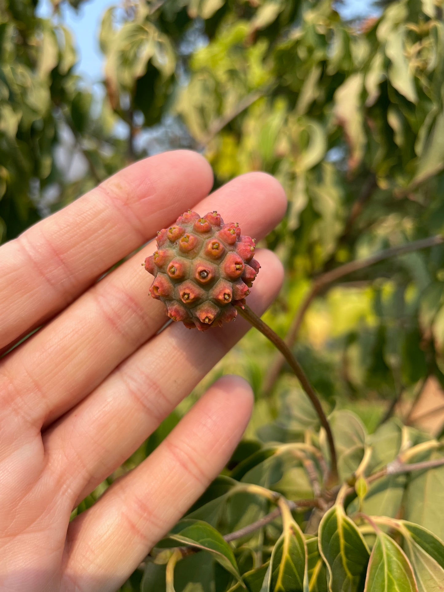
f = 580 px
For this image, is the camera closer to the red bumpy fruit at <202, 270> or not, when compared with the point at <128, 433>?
yep

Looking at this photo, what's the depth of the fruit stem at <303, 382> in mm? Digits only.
149

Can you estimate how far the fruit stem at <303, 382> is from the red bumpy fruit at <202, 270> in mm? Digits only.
42

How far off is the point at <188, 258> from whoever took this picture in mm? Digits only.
132

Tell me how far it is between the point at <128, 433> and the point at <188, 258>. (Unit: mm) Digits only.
61

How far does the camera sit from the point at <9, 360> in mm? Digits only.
163

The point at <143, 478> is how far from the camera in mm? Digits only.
162

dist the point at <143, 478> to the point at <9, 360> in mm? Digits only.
50

